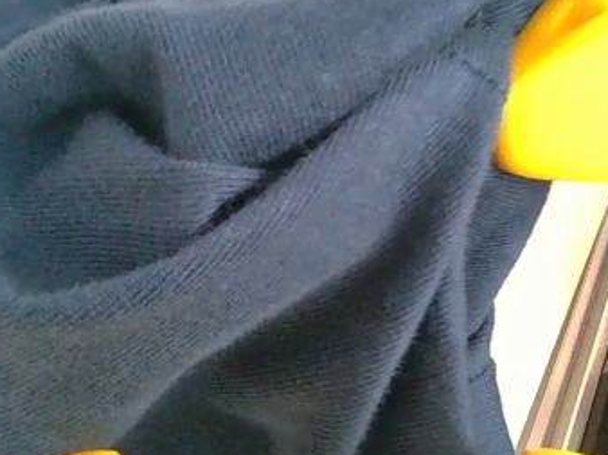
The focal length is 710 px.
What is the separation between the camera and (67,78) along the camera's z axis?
80 millimetres

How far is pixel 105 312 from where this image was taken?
0.257 ft

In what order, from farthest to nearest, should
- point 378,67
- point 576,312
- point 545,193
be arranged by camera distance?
point 576,312
point 545,193
point 378,67

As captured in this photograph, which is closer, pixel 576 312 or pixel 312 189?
pixel 312 189

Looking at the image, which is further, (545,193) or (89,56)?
(545,193)

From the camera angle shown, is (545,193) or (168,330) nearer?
(168,330)

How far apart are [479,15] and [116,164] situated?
0.05 meters

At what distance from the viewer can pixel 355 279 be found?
0.287ft

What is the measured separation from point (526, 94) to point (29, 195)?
0.06 metres

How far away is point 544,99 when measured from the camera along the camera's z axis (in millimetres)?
87

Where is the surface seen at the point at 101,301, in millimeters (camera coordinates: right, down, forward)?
(-22, 8, 78)

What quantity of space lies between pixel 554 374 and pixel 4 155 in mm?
393

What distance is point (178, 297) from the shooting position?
0.08 meters

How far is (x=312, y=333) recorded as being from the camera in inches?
3.60

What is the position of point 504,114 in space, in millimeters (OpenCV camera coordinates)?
(25, -14, 88)

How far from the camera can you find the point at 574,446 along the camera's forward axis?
397 millimetres

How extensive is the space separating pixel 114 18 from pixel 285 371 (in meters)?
0.05

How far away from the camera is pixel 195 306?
0.257ft

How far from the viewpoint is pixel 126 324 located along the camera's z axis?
0.08 m

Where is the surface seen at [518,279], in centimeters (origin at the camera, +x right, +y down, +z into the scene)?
(13.6, 3.3, 44.6)

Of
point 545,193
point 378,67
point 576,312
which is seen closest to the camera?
point 378,67

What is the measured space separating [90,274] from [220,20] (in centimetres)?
3.4
